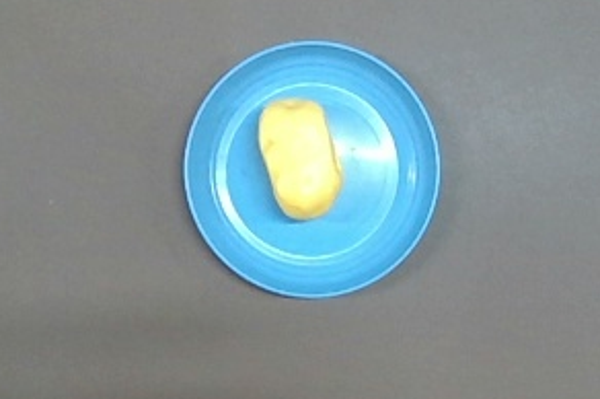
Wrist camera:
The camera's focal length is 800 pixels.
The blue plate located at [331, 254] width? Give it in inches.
7.7
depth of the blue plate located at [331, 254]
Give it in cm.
63.2
